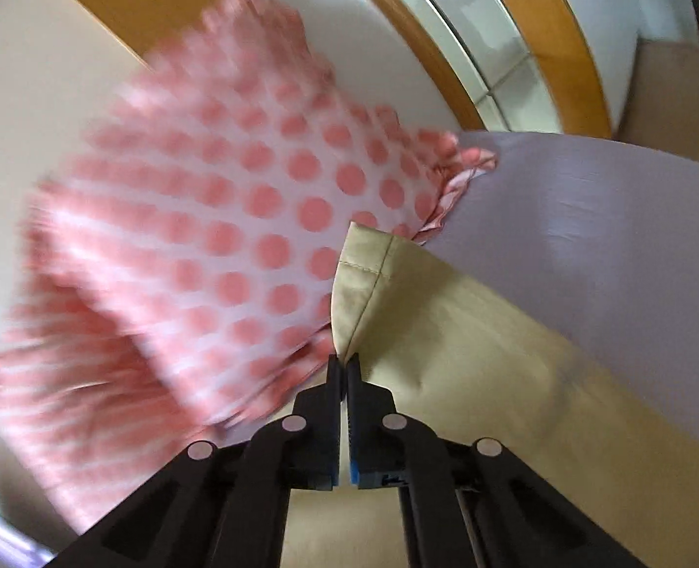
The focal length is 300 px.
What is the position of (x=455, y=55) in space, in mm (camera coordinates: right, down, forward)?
(357, -763, 747)

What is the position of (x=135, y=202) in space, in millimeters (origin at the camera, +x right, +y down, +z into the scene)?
(-202, -78, 227)

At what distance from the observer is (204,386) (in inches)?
11.00

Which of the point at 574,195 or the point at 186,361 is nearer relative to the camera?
the point at 574,195

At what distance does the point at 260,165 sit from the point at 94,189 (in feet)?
0.611

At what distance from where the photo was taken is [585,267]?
163mm

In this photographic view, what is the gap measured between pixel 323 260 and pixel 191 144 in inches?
6.69

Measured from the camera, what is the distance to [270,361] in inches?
11.03

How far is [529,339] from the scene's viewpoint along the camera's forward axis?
0.154 metres

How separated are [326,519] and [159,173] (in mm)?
317

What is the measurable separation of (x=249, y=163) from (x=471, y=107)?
1.433ft

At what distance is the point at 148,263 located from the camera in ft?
0.773

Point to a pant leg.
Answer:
(369, 282)

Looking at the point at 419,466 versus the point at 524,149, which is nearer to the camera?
the point at 419,466

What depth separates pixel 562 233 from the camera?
7.57 inches

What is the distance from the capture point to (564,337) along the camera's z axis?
149 millimetres

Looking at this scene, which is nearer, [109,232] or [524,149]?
[109,232]

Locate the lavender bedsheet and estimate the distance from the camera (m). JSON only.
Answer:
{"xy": [590, 243], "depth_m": 0.170}

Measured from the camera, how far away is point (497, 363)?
15.9 centimetres
